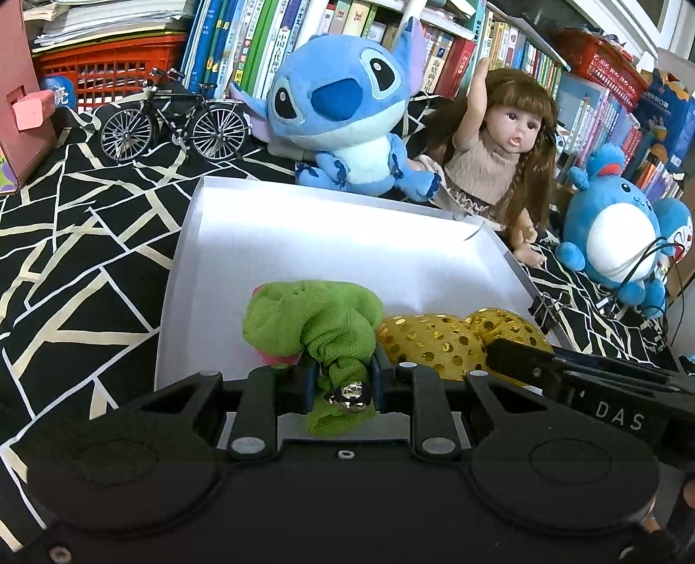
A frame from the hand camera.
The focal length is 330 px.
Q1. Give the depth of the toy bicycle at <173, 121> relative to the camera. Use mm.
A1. Around 305 millimeters

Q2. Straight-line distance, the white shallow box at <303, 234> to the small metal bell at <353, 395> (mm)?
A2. Around 180 millimeters

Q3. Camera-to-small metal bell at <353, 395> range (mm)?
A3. Around 113 millimeters

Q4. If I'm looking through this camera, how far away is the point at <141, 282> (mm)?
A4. Around 188 millimeters

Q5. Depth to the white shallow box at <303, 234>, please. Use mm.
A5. Around 271 millimeters

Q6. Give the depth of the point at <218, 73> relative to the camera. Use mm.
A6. Around 312 millimeters

